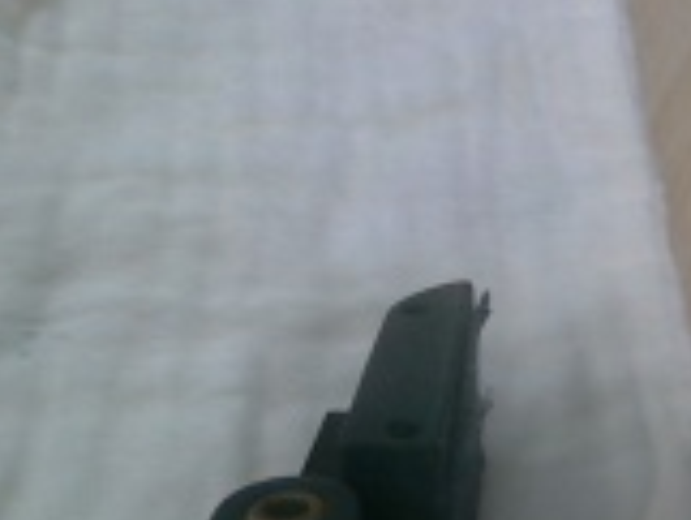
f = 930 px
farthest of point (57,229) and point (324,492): point (57,229)
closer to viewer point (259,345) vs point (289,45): point (259,345)
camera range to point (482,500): 0.095 m
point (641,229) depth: 0.129 m
